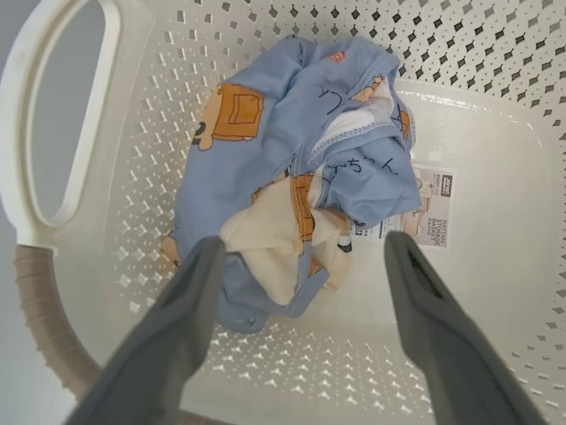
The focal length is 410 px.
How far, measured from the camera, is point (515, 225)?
0.259m

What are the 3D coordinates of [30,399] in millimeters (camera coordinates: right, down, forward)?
(-168, 124, 293)

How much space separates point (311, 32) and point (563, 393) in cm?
23.3

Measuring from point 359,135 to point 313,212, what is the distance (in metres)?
0.050

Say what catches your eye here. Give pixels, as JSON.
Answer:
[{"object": "paper label", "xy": [430, 217]}]

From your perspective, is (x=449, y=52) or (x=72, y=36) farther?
(x=72, y=36)

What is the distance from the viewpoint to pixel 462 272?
261mm

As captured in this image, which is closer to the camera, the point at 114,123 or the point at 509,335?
the point at 114,123

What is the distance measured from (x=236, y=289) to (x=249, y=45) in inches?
5.71

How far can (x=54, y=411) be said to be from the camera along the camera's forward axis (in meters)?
0.290

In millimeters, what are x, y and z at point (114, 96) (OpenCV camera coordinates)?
(-76, -53, 186)

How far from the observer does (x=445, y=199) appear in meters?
0.268

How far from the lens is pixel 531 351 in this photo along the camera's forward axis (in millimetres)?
233

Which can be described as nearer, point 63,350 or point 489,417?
point 489,417

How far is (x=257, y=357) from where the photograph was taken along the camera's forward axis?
213 mm

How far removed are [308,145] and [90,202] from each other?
107mm

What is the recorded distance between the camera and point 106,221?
0.191m

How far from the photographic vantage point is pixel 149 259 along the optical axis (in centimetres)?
22.3
